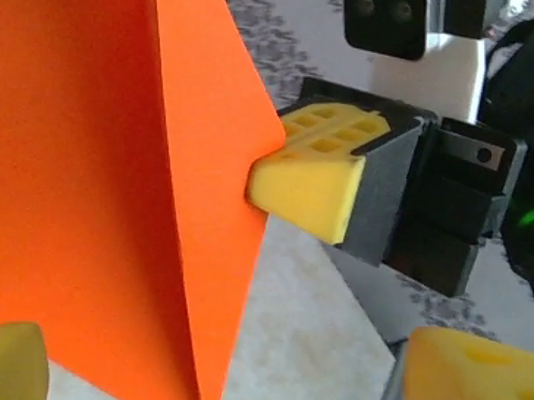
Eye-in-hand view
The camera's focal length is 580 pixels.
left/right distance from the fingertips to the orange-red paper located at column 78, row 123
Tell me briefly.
From here, 4.7 cm left.
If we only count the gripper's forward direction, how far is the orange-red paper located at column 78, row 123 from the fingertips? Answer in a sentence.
It's 10.0 cm.
